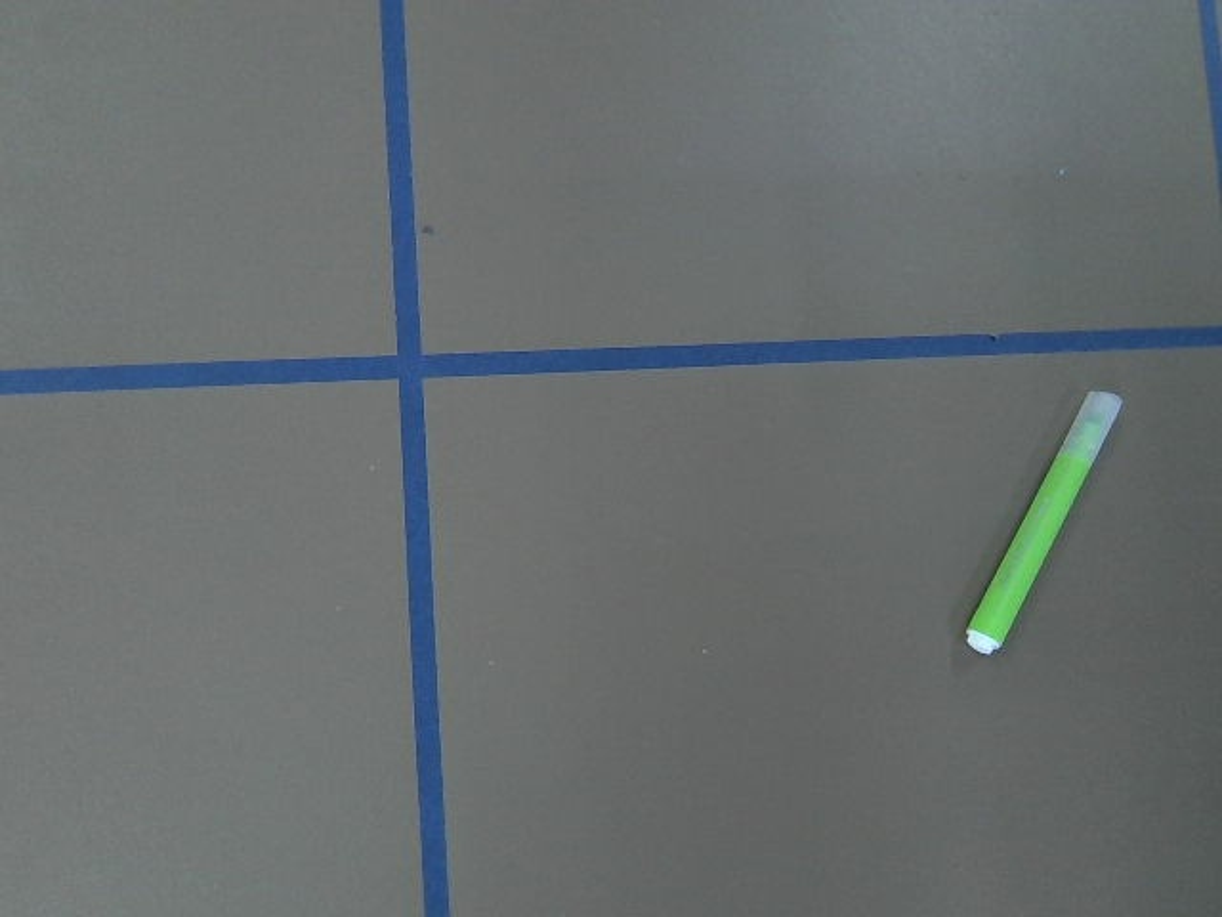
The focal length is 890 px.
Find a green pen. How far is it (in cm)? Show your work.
Pixel: (1016, 574)
Edges: (977, 650), (1106, 392)
Size in pixels = √((1106 − 977)² + (650 − 392)²) = 288 px
Actual size ≈ 13.6 cm
Distance = focal length × actual size / size in pixels = 890 × 13.6 / 288 = 42.0 cm
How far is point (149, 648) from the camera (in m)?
0.356
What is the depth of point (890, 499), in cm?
40.3
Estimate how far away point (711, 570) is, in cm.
39.0
